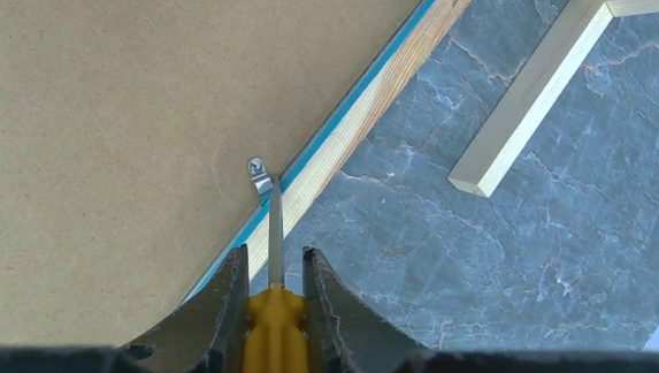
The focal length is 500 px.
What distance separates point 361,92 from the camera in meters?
0.230

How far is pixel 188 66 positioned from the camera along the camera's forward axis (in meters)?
0.194

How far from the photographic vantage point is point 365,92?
0.757 ft

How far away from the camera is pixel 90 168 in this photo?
0.182 meters

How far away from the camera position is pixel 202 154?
0.203m

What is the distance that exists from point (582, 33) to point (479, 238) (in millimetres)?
124

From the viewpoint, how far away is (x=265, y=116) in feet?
0.702

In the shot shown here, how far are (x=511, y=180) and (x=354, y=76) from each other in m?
0.132

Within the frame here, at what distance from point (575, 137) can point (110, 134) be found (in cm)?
27.9

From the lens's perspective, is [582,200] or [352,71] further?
[582,200]

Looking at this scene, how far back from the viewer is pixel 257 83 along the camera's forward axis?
21.0 centimetres

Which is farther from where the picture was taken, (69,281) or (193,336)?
(69,281)

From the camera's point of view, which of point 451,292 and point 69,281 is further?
point 451,292

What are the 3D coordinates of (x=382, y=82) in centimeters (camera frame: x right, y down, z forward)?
(2.4, -4.8, 23.5)

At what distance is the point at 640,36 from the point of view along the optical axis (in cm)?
33.9

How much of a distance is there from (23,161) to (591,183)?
33.4 cm

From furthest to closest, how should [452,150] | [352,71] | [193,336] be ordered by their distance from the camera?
1. [452,150]
2. [352,71]
3. [193,336]

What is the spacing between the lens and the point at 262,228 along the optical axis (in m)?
0.216

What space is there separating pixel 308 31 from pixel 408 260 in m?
0.138

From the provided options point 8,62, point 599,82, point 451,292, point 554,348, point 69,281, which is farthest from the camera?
point 554,348

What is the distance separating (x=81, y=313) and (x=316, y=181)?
0.114 metres

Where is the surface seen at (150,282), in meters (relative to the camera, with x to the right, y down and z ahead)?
(-0.076, 0.040, 0.202)

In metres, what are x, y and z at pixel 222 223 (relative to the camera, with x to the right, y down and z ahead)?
(-0.047, 0.016, 0.214)
